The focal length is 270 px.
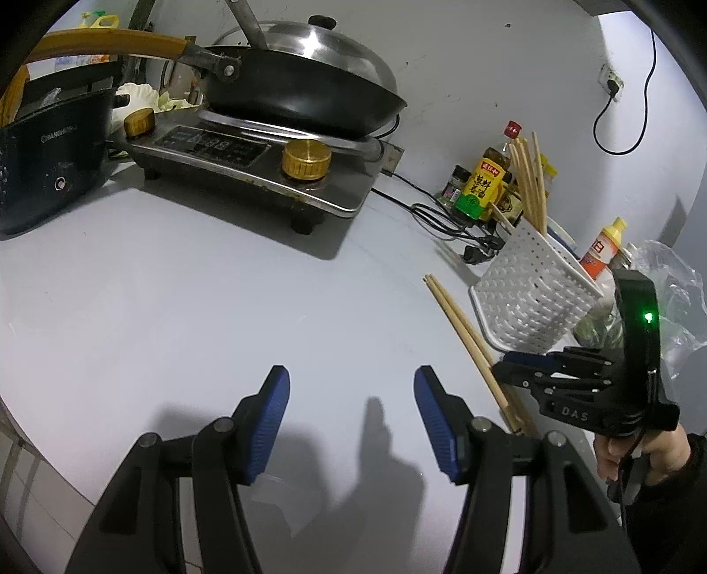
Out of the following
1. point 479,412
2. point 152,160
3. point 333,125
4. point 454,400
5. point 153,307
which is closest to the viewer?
point 454,400

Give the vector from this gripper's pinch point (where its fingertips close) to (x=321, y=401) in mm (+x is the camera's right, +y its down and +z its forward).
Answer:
(-16, 24, 21)

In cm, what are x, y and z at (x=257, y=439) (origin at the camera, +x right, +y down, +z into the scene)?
(-2.9, 4.4, 7.4)

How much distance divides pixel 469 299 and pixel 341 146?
0.237 metres

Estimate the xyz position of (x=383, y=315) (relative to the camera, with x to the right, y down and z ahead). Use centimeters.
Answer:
(2.8, 1.1, 22.7)

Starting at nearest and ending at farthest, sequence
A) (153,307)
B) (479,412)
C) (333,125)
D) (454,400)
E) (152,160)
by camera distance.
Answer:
(454,400) → (153,307) → (479,412) → (152,160) → (333,125)

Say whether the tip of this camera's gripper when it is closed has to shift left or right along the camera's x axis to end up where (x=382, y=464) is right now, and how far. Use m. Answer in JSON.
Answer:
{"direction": "right", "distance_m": 0.019}

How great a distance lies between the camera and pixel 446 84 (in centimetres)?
44.4

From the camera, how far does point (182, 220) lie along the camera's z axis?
22.2cm

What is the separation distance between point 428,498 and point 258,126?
355 millimetres

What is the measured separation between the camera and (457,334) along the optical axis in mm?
246

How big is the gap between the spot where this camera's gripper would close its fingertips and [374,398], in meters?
0.047

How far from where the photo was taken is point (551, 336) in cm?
22.7

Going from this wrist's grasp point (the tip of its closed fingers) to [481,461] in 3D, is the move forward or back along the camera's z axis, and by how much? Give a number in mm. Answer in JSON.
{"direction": "back", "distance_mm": 72}

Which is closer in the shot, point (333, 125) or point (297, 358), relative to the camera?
point (297, 358)

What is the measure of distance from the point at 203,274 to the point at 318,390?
12.3 cm

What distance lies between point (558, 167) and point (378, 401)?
0.748 m

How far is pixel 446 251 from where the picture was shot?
38.4 cm

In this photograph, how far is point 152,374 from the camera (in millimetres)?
119

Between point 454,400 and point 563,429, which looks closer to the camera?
point 454,400

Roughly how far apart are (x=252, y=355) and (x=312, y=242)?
14.7 centimetres

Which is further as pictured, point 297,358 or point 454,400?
point 297,358

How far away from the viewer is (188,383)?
0.126m

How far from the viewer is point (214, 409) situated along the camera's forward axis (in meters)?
0.123

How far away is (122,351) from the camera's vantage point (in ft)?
0.387

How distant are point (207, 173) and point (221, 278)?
105 mm

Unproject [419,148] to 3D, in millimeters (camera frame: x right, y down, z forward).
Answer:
(164, -366, 559)
